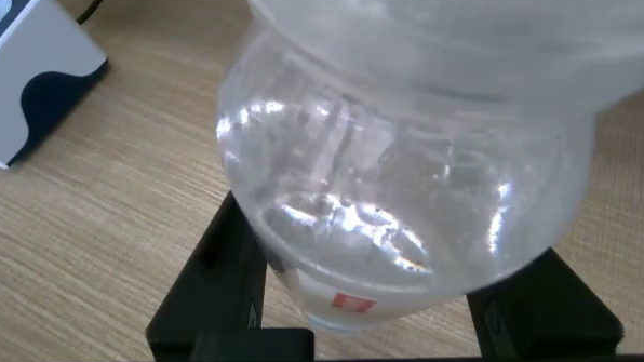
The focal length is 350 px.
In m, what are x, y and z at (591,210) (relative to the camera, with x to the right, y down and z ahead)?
(0.156, 0.017, 0.202)

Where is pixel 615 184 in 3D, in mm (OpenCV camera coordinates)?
(174, 2, 207)

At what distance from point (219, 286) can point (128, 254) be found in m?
0.17

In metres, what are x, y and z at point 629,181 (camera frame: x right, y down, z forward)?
(0.183, 0.000, 0.207)

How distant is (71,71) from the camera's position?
257mm

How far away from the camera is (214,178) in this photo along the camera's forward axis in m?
0.23

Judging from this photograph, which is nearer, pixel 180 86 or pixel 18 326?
pixel 18 326

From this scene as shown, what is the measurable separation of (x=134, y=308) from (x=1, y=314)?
0.08 m

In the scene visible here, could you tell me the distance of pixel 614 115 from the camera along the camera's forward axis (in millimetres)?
226

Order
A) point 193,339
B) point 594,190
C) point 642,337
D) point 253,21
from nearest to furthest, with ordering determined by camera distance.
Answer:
1. point 193,339
2. point 642,337
3. point 594,190
4. point 253,21

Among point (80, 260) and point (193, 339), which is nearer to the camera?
point (193, 339)

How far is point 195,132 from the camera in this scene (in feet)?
0.82

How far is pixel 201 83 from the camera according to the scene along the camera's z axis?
0.27 m

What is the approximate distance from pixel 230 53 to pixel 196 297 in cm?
24.9

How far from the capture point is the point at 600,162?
0.21m

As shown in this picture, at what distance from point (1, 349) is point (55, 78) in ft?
0.57

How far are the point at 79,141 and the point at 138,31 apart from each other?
113 mm

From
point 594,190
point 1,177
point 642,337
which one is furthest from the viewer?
point 1,177

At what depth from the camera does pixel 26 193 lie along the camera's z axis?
239mm

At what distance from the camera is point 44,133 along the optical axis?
0.841 ft

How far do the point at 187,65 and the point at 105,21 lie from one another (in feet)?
0.34

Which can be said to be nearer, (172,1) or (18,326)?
(18,326)

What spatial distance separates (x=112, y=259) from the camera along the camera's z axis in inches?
8.40
